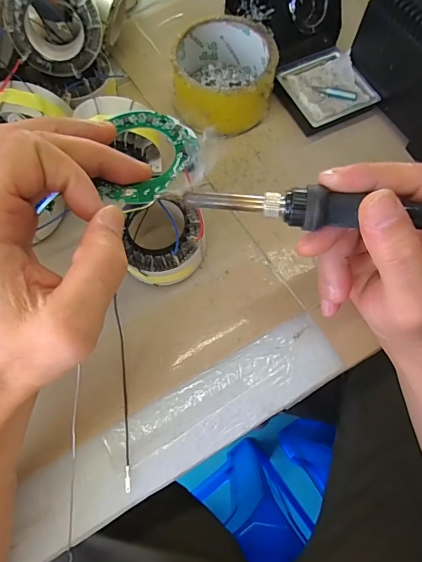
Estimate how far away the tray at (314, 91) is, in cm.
34.2
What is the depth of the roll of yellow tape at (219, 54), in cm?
33.2
